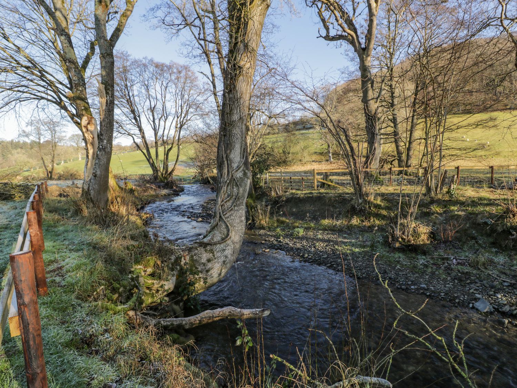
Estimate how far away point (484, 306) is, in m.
4.57
